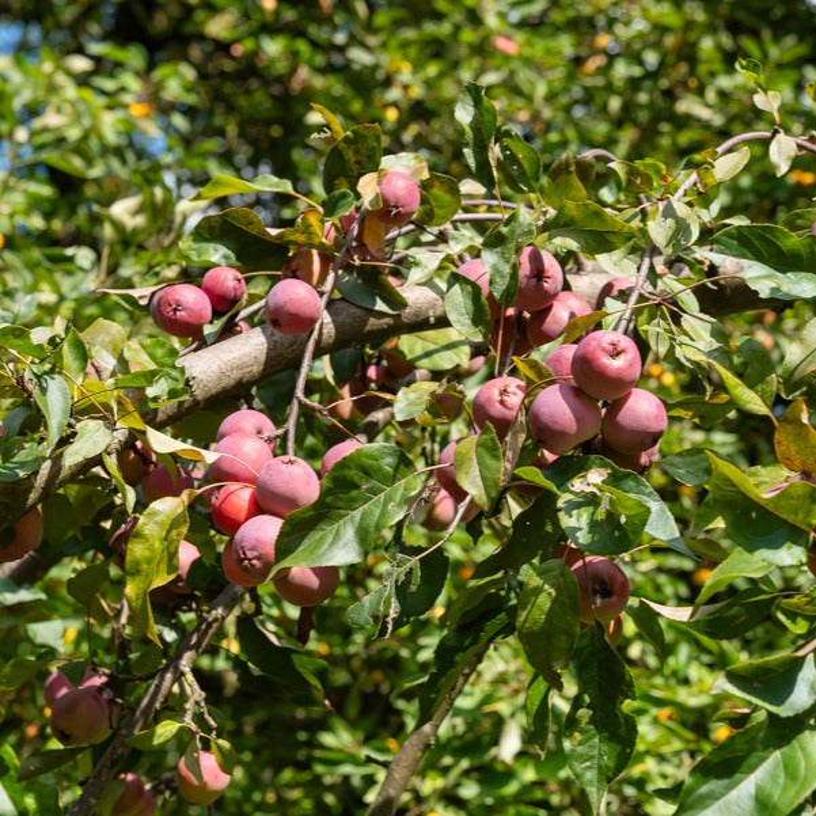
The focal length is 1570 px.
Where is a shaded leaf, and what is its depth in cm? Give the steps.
Location: (350, 509)
Opposite edges: (276, 572), (409, 458)
Size in the image = √((409 - 276)² + (572 - 458)²) = 175 px
True size ≈ 7.6 cm
Depth = focal length · true size / size in the image = 1570 · 7.6 / 175 = 68.2 cm
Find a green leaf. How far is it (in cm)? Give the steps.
Location: (599, 716)
Opposite edges: (598, 812), (599, 623)
Size in the image = √((599 - 598)² + (812 - 623)²) = 189 px
True size ≈ 8.3 cm
Depth = focal length · true size / size in the image = 1570 · 8.3 / 189 = 68.9 cm
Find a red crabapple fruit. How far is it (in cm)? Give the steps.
Location: (564, 418)
Opposite edges: (530, 422), (599, 413)
Size in the image = √((599 - 530)² + (422 - 413)²) = 70 px
True size ≈ 3.0 cm
Depth = focal length · true size / size in the image = 1570 · 3.0 / 70 = 67.3 cm
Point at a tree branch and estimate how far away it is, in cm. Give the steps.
Location: (154, 698)
Opposite edges: (72, 815), (235, 587)
Size in the image = √((235 - 72)² + (815 - 587)²) = 280 px
True size ≈ 15.0 cm
Depth = focal length · true size / size in the image = 1570 · 15.0 / 280 = 84.1 cm
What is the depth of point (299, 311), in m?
0.790
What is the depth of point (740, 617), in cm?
64.5
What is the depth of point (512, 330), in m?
0.817
